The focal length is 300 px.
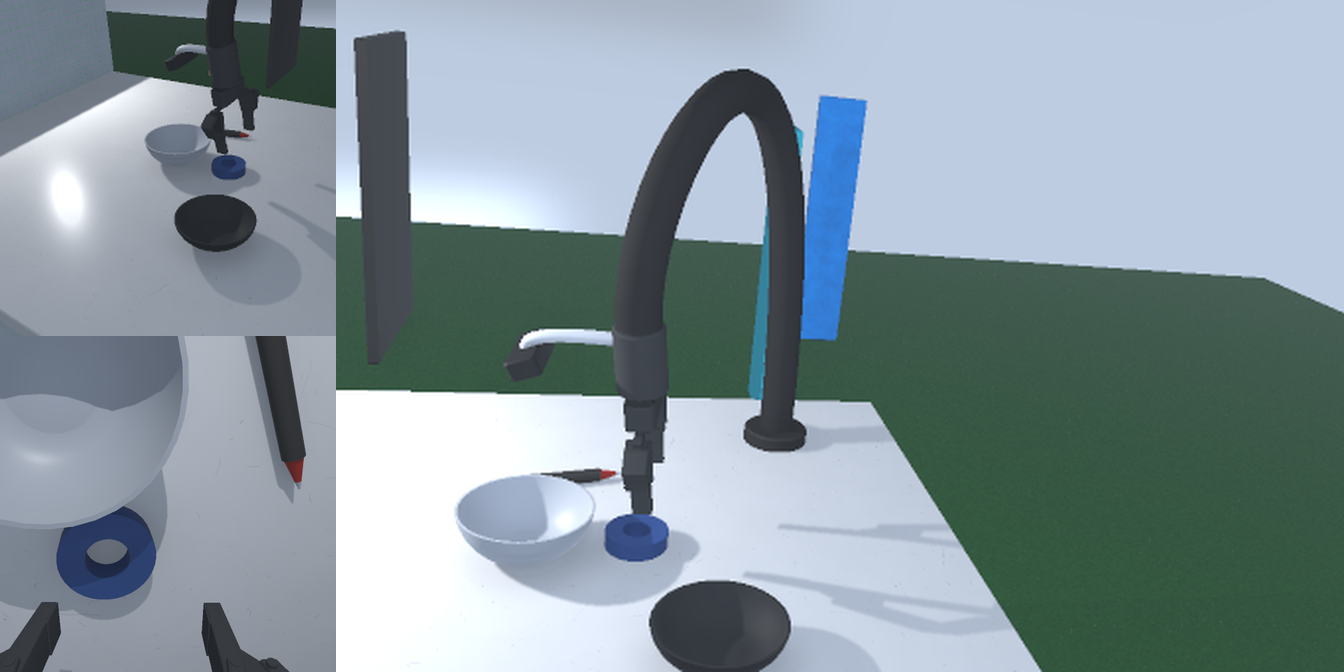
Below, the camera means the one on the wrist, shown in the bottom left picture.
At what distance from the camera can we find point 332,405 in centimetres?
22.3

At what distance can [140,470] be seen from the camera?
0.166 meters

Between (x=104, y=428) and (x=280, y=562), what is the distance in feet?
0.623

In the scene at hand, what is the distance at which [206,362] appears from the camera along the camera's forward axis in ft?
0.633

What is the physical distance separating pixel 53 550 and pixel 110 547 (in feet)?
0.137

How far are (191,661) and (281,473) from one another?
0.197m

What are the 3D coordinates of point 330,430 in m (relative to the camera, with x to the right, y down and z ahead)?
(0.122, -0.056, 0.230)

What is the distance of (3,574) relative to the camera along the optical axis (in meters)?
0.217

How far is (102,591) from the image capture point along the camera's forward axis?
0.218 m

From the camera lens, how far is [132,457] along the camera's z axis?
0.175m

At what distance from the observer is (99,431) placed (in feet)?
0.619

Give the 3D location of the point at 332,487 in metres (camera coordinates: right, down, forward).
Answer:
(0.135, -0.014, 0.250)

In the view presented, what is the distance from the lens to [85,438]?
189mm

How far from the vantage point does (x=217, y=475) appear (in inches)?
8.81

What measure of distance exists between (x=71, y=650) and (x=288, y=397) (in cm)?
26.1

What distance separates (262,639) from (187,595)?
10.2 cm

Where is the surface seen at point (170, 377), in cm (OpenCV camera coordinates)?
(0.1, -6.5, 15.3)

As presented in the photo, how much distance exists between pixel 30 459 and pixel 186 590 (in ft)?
0.534
